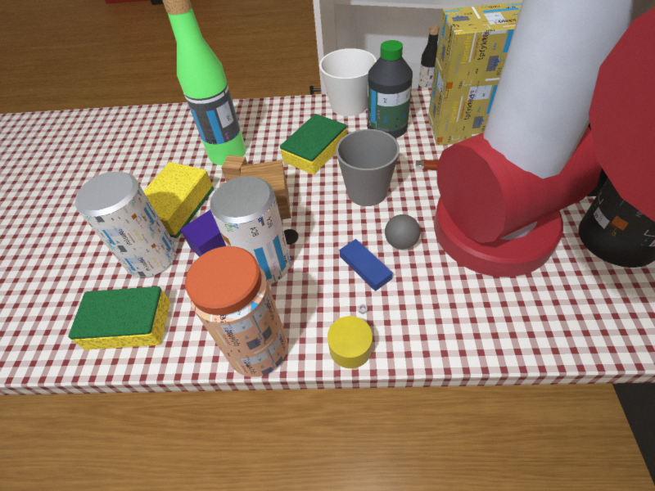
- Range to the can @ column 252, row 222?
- approximately 15.9 inches
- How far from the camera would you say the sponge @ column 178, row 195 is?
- approximately 21.5 inches
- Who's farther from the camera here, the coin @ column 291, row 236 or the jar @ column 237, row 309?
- the coin
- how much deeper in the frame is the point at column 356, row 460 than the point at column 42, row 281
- approximately 21.4 inches
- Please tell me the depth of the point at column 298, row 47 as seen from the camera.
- approximately 94.9 inches
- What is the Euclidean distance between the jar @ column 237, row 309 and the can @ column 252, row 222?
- approximately 4.3 inches
